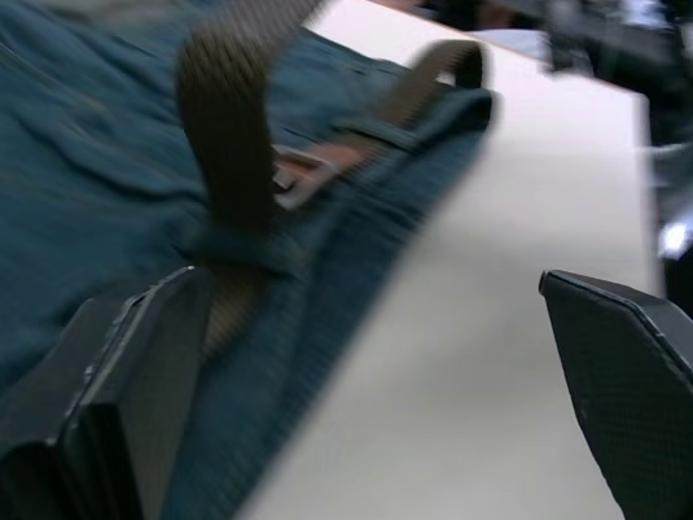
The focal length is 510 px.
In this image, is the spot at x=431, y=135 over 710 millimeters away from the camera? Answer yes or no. No.
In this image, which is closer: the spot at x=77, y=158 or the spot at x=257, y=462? The spot at x=257, y=462.
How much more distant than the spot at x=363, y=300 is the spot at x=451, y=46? 151 millimeters.
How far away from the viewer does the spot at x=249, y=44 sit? 151 millimeters.
